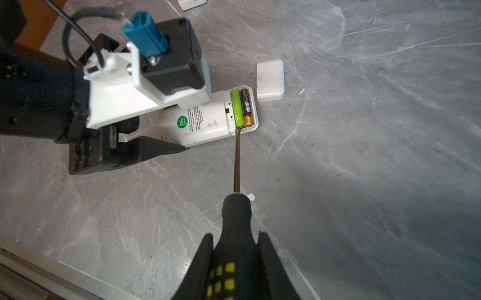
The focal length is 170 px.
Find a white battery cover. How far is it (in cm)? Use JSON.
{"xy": [270, 80], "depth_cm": 21.3}
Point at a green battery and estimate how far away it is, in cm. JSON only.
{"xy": [237, 107], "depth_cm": 19.8}
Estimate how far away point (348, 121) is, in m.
0.184
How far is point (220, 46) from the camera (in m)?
0.272
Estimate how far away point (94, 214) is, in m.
0.243
